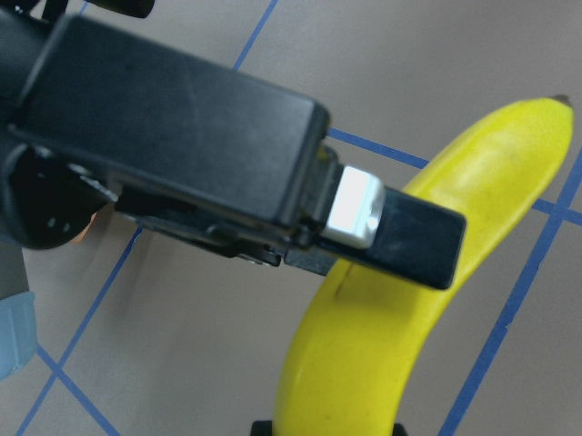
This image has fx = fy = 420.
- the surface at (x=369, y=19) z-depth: 481 millimeters.
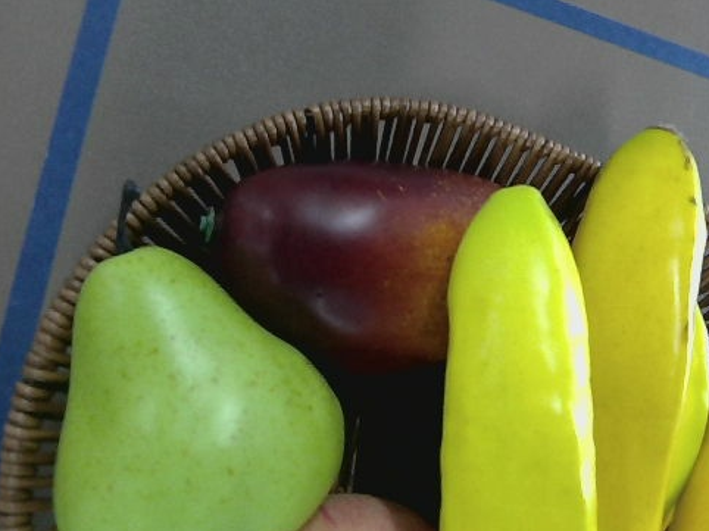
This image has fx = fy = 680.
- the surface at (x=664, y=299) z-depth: 174 millimeters.
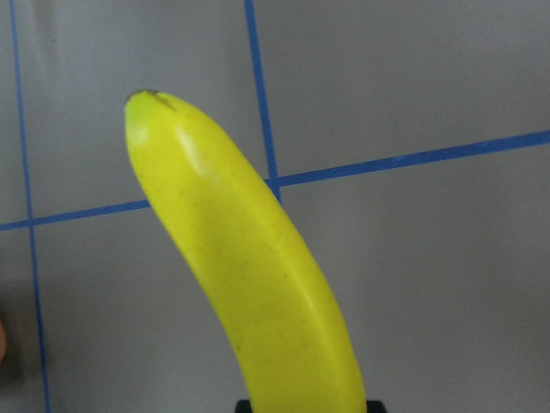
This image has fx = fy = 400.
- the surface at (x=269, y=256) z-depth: 117 millimeters.
